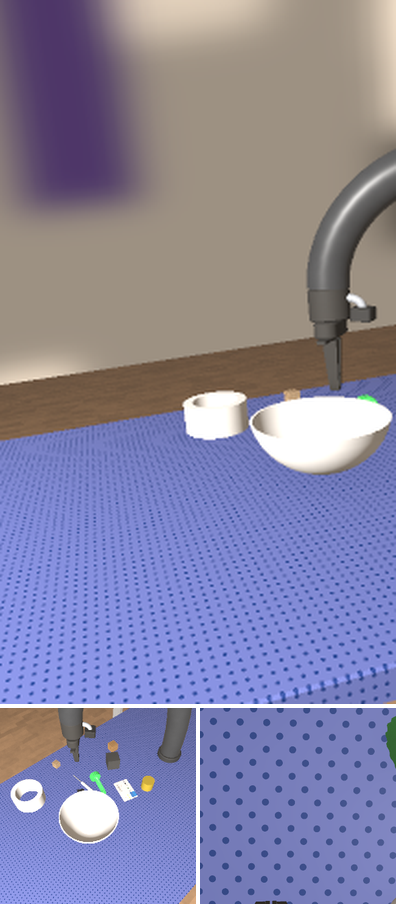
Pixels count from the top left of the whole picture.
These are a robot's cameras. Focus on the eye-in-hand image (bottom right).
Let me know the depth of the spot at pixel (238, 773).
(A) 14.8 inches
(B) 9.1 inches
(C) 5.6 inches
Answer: (C)
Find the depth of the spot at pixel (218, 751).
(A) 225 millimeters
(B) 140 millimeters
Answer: (B)
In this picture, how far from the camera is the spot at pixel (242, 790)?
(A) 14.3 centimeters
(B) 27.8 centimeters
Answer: (A)
